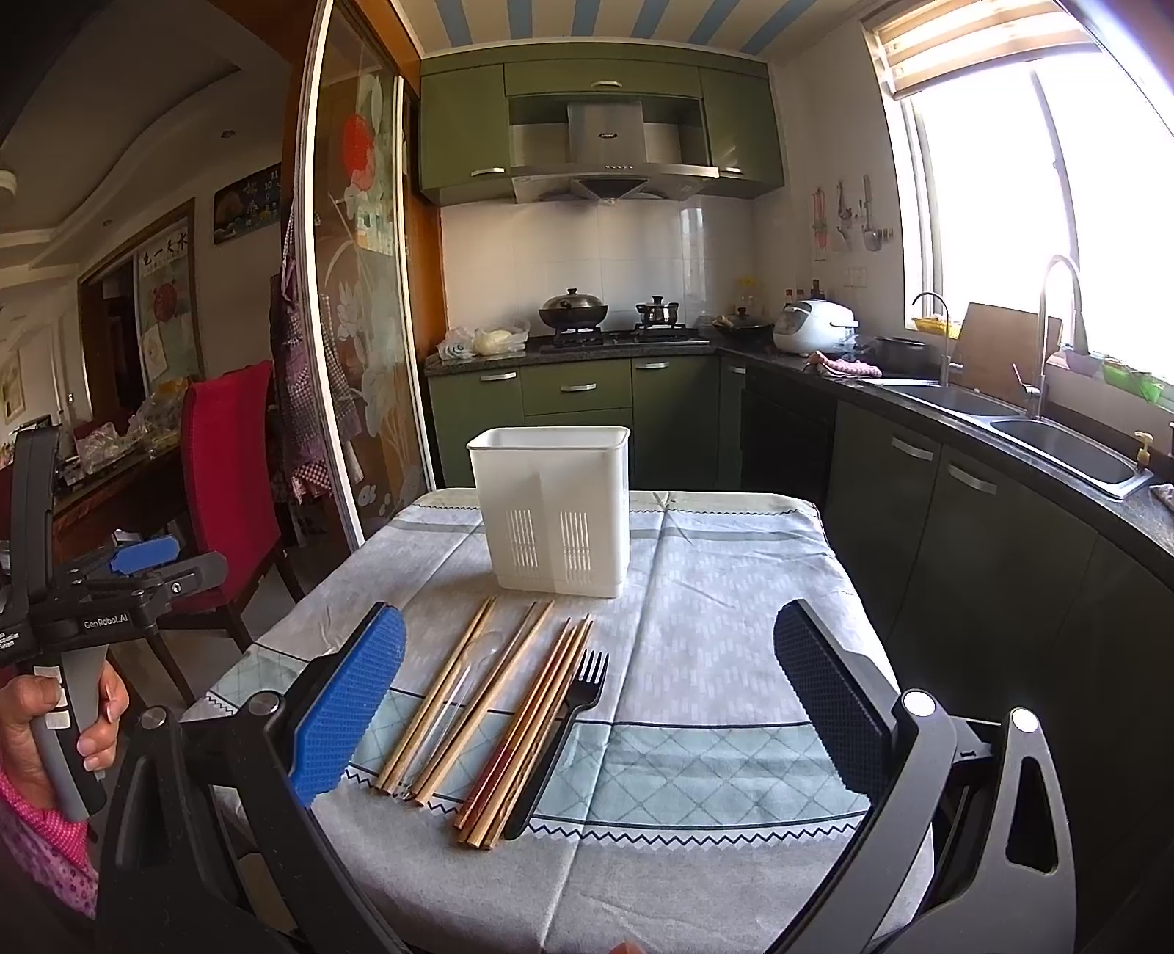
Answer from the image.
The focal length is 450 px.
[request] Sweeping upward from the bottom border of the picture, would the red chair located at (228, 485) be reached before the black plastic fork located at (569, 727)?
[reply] No
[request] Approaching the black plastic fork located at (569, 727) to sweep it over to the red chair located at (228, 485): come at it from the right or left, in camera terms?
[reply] Right
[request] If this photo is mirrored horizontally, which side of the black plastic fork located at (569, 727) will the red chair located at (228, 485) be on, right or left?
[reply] Right
